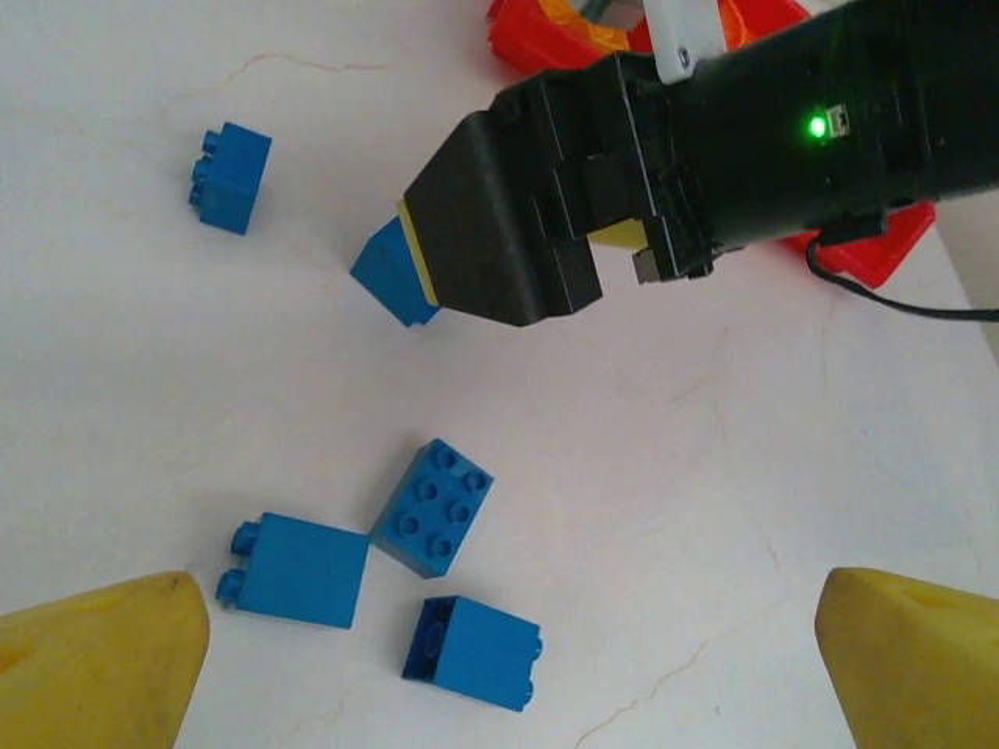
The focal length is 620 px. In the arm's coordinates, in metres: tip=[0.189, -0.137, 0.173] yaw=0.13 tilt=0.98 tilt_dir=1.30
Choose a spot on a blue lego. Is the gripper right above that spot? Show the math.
Blue lego: at (227, 175)
Where the gripper would land: (304, 627)
Error right in the picture ≈ -0.051 m
Error up in the picture ≈ 0.164 m
Picture right, in the arm's axes = (cos(yaw), sin(yaw)) = (cos(0.13), sin(0.13)) = (0.992, 0.130)
Picture up, in the arm's axes = (-sin(yaw), cos(yaw)) = (-0.130, 0.992)
Move = error right * picture right + error up * picture up = -0.051 * (0.992, 0.130) + 0.164 * (-0.130, 0.992) = (-0.072, 0.156) m
Goal = tip + move = (0.189, -0.137) + (-0.072, 0.156) = (0.117, 0.019) m
Length of the move = sqrt((-0.072)^2 + 0.156^2) = 0.172 m
Lined up (within 0.02 m)? 0.172 >= 0.02, so no
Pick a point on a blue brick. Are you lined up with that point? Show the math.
Blue brick: at (476, 651)
Where the gripper would land: (304, 627)
Error right in the picture ≈ 0.064 m
Error up in the picture ≈ -0.007 m
Picture right, in the arm's axes = (cos(yaw), sin(yaw)) = (cos(0.13), sin(0.13)) = (0.992, 0.130)
Picture up, in the arm's axes = (-sin(yaw), cos(yaw)) = (-0.130, 0.992)
Move = error right * picture right + error up * picture up = 0.064 * (0.992, 0.130) + (-0.007) * (-0.130, 0.992) = (0.064, 0.001) m
Goal = tip + move = (0.189, -0.137) + (0.064, 0.001) = (0.253, -0.136) m
Length of the move = sqrt(0.064^2 + 0.001^2) = 0.064 m
Lined up (within 0.02 m)? 0.064 >= 0.02, so no
